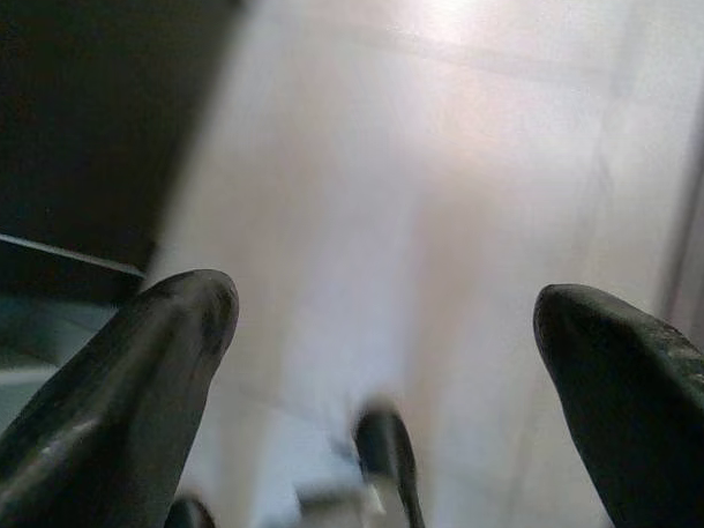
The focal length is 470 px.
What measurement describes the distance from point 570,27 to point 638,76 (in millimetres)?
118

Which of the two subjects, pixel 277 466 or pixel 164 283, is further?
pixel 277 466

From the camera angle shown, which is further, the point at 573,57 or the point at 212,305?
the point at 573,57

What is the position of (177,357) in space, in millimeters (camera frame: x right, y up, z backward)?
(-27, -15, -73)

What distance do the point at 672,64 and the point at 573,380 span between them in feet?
2.422

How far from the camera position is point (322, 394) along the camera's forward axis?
0.644 metres

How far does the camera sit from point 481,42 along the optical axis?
678 millimetres

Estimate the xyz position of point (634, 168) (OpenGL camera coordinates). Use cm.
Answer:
(38.0, 12.9, -62.7)

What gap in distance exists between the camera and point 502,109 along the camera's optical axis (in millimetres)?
665

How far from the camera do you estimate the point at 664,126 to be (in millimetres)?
628

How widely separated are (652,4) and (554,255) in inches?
15.13

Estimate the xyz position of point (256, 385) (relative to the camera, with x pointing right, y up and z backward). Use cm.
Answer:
(-13.4, -17.1, -66.2)

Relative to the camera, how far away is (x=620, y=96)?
0.641m

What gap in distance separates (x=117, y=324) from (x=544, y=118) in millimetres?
691

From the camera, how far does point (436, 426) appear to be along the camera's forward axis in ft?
2.007

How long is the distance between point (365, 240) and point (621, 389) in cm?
59.6

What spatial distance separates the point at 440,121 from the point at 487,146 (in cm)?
7.7

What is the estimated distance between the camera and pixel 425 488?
60.7 centimetres

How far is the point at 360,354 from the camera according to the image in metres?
0.643

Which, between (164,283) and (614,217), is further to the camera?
(614,217)

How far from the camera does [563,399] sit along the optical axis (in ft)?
0.305
